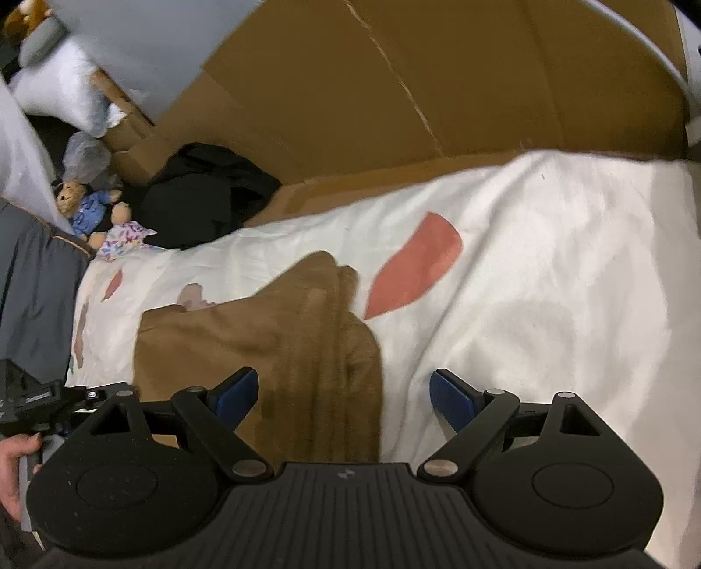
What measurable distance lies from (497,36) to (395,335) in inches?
8.25

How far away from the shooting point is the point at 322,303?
168mm

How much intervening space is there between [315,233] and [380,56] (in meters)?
0.166

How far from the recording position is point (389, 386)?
0.163 meters

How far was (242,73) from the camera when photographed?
284mm

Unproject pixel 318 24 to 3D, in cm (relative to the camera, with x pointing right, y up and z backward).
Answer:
(-2.4, 22.5, -19.8)

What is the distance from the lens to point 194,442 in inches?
2.63

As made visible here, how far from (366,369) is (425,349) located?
0.105 feet

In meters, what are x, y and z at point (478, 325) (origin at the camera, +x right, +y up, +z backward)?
(0.062, -0.013, -0.147)

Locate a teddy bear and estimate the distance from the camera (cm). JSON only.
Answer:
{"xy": [88, 206], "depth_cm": 65.5}

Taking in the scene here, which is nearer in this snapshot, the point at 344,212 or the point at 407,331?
the point at 407,331

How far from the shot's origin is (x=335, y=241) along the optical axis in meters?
0.264

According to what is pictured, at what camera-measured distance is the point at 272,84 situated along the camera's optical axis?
0.286 m

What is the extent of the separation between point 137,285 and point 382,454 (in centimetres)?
53.7

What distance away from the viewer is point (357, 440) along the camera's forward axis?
0.144m

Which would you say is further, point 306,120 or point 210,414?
point 306,120

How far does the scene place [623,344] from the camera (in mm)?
101

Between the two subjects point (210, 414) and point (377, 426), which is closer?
point (210, 414)

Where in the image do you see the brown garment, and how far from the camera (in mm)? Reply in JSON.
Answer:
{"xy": [263, 342], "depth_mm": 174}
